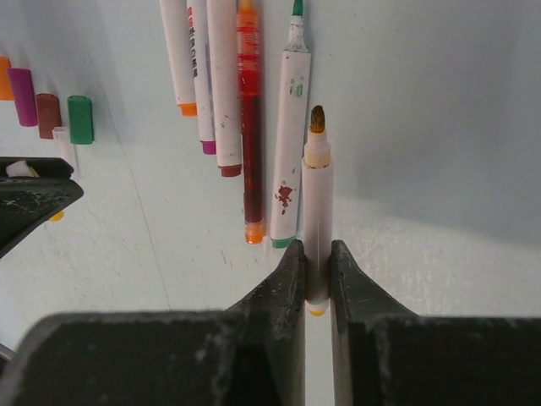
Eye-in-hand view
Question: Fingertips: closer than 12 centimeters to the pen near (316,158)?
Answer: Yes

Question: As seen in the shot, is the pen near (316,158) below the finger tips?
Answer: No

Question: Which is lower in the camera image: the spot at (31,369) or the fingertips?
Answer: The spot at (31,369)

